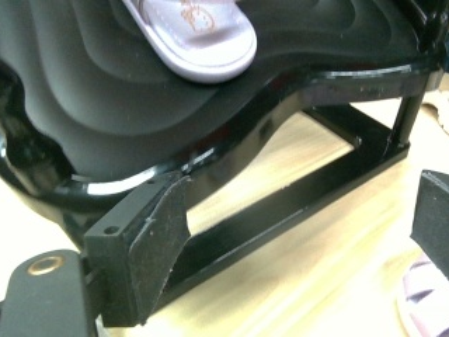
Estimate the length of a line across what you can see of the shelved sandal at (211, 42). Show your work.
Physical size ~ 5.4 cm
Edge pixels: (149, 42), (256, 42)
Size in the image = 256 - 149 = 107 px
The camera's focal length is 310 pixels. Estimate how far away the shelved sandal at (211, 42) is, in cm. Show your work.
Distance from the camera = focal length * physical size / size in the image = 310 * 5.4 / 107 = 15.6 cm
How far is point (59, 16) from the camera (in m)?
0.15
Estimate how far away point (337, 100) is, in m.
0.18
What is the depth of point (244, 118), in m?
0.14
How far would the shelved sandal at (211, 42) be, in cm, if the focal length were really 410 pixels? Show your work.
Distance from the camera = focal length * physical size / size in the image = 410 * 5.4 / 107 = 20.7 cm
